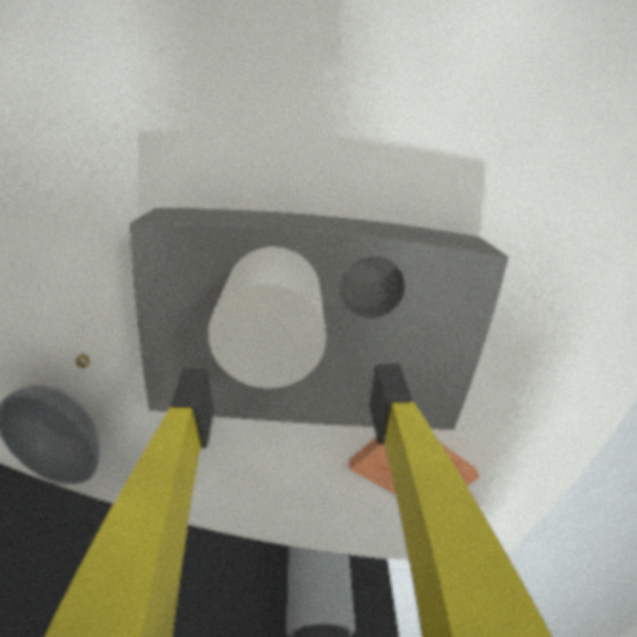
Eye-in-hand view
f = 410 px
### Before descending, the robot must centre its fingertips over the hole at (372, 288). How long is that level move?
1.6 inches

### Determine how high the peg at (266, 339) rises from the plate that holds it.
2.0 inches

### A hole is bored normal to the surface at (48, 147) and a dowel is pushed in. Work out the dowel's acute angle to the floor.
90 deg

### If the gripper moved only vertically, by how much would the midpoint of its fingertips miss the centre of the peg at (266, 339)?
0.5 inches

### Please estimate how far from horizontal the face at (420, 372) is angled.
0 deg

